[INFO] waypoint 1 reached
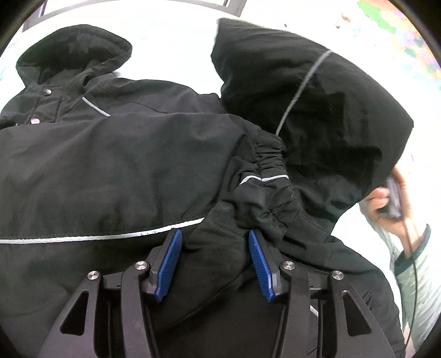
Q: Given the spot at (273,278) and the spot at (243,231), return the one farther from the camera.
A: the spot at (243,231)
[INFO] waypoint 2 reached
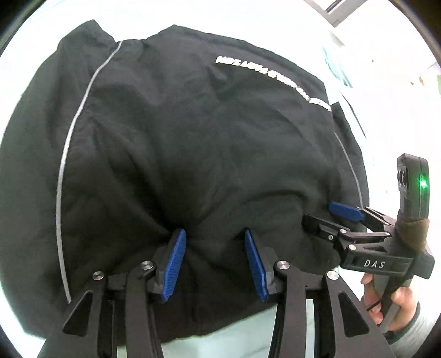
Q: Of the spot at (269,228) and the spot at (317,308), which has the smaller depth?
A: It's the spot at (317,308).
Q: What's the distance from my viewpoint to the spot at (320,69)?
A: 19.3 in or so.
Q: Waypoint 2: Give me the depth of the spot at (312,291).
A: 2.4 in.
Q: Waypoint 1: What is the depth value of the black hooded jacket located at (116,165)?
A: It's about 4.3 in away.
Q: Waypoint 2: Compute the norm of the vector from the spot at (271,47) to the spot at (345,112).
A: About 14.3 in.
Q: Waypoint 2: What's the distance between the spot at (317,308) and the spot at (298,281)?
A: Somewhere around 0.8 in.
